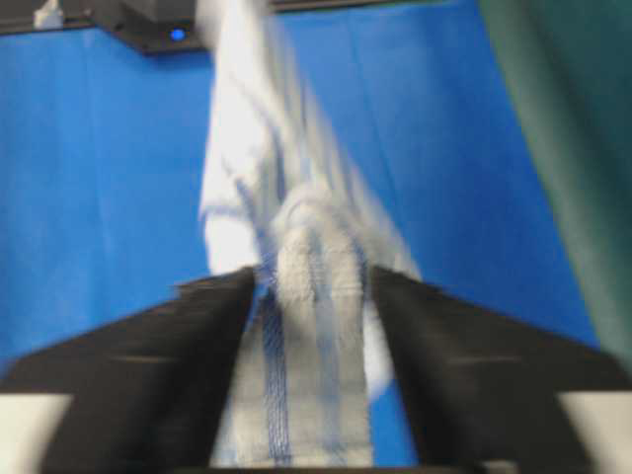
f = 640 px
1. Distance, the spot at pixel (358,46) to the spot at pixel (83,191) (centimetres)?
roughly 31.4 cm
2. Which one is less deep in the scene, the spot at pixel (559,286) or the spot at pixel (238,362)?
the spot at pixel (238,362)
3. the spot at pixel (165,103) further from lens than the spot at pixel (203,346)
Reply YES or NO.
YES
4. How much distance separates the camera from the spot at pixel (358,46) (centimetres)?
roughly 67.1 cm
5. Estimate the camera's range to the spot at pixel (64,151). Report lengths in centimetres.
roughly 60.0 cm
6. Is the spot at pixel (83,191) at less than 100 cm from the camera? Reply YES or NO.
YES
